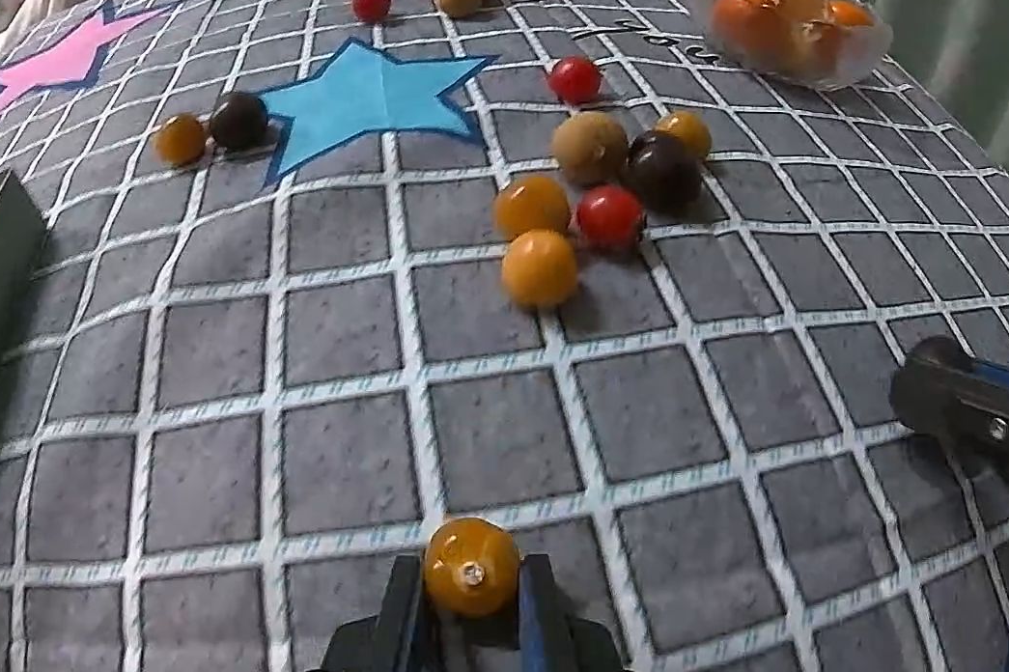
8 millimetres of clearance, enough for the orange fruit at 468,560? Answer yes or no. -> No.
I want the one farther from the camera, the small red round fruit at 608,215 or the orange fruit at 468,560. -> The small red round fruit.
